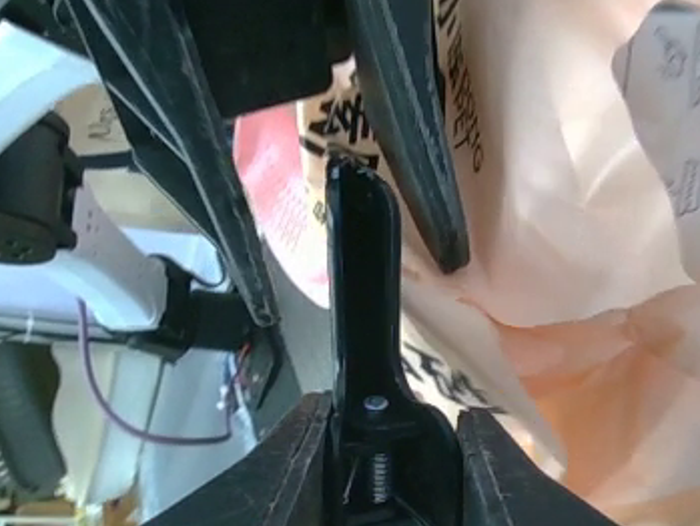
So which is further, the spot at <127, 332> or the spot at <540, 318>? the spot at <127, 332>
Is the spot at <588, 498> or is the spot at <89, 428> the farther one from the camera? the spot at <89, 428>
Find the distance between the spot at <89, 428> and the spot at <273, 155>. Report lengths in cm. 84.1 centimetres
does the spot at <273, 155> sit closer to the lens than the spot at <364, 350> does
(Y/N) N
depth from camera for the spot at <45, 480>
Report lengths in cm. 127.9 centimetres
